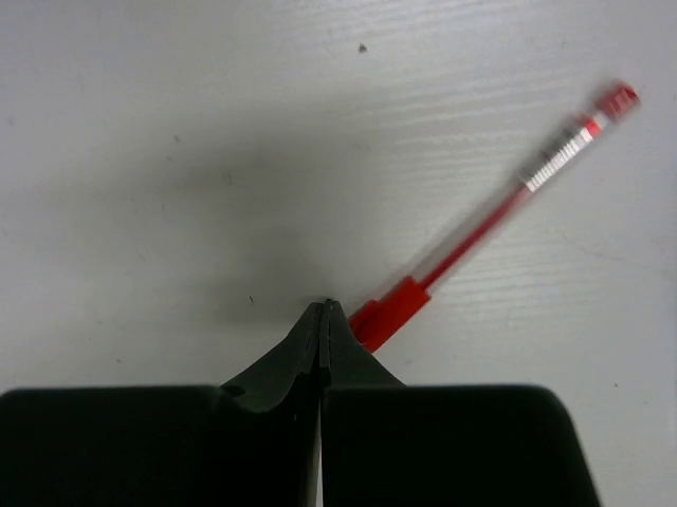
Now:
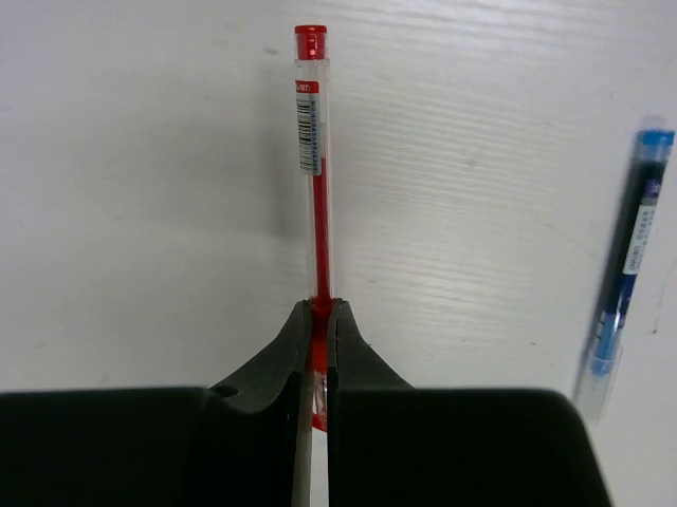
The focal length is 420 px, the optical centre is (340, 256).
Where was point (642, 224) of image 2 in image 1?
out of view
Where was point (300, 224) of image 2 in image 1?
hidden
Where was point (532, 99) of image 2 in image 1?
[535, 111]
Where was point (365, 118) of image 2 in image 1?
[337, 190]
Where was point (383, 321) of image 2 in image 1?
hidden
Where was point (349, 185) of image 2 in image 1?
[341, 267]
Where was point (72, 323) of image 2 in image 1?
hidden
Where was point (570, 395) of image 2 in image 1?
[675, 427]
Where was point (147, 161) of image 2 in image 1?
[111, 300]
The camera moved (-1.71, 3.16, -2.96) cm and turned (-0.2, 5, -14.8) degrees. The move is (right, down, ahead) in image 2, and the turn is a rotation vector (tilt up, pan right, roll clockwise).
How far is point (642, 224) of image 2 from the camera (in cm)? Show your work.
Match in image 1: out of view, so can't triangulate
Depth by eye: about 17.4 cm
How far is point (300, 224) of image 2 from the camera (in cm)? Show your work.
Match in image 1: hidden, so can't triangulate
Depth by eye: about 18.2 cm
